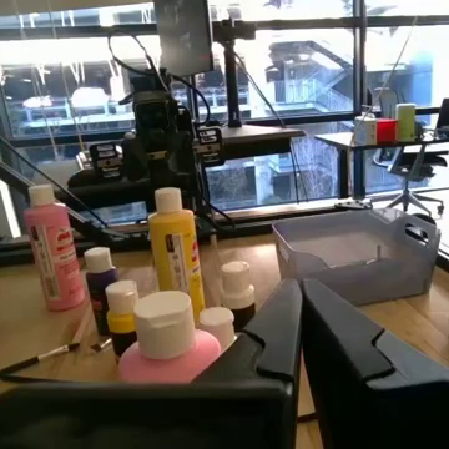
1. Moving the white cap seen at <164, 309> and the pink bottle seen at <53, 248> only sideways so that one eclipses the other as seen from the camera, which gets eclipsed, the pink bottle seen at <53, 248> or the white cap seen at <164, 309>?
The pink bottle
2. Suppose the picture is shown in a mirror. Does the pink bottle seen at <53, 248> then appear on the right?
Yes
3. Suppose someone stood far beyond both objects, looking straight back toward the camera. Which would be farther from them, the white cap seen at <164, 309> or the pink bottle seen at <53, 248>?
The white cap
